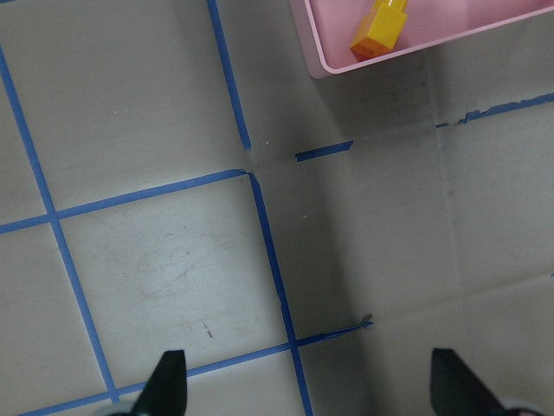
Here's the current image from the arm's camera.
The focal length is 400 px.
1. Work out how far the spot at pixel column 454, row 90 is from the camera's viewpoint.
0.504 meters
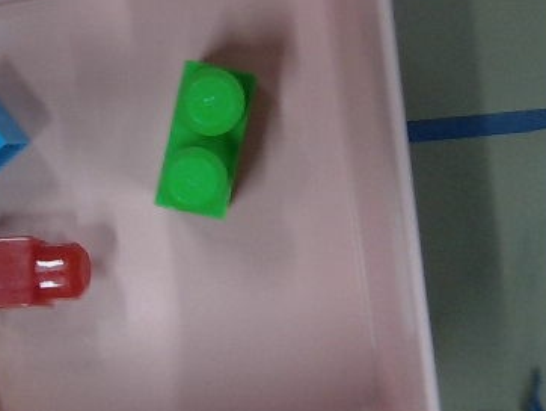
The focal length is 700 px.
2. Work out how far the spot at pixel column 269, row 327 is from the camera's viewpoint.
0.345 meters
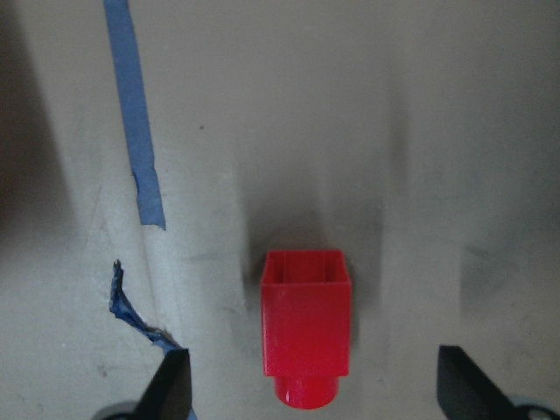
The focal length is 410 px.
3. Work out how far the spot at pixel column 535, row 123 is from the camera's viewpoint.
0.147 meters
